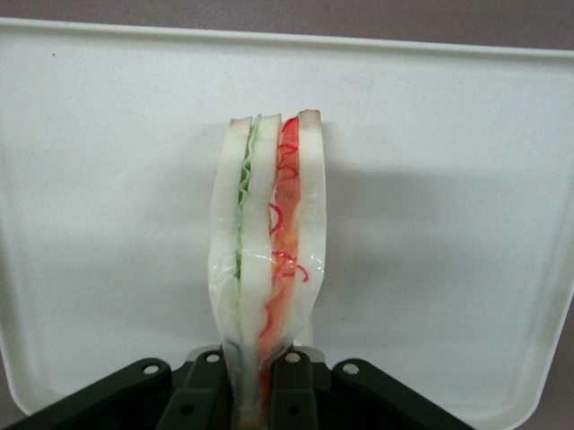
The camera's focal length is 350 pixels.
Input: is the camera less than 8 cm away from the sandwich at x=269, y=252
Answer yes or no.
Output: no
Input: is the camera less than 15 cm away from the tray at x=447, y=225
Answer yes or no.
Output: no
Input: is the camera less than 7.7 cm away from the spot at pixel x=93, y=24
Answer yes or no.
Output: no
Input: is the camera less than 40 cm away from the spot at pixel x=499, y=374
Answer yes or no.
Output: yes
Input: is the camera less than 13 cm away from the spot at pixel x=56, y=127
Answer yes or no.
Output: no
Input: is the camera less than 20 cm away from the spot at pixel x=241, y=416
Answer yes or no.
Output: yes
